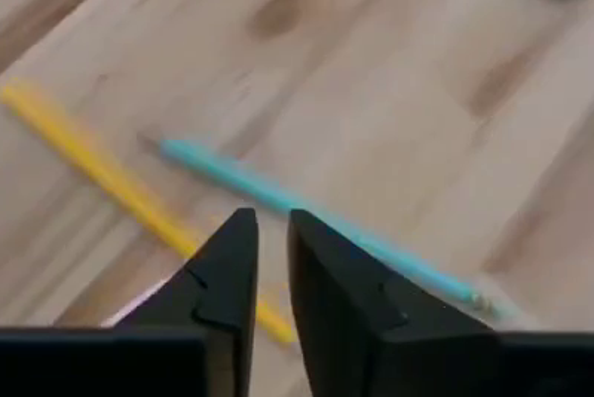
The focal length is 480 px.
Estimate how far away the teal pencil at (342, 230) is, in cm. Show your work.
Actual size ≈ 17.6 cm
Opposite edges: (163, 140), (492, 305)
Size in the image = √((492 - 163)² + (305 - 140)²) = 368 px
Distance = focal length × actual size / size in the image = 480 × 17.6 / 368 = 23.0 cm
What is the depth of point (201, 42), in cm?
22.1
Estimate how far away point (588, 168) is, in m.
0.254
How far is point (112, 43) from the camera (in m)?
0.213
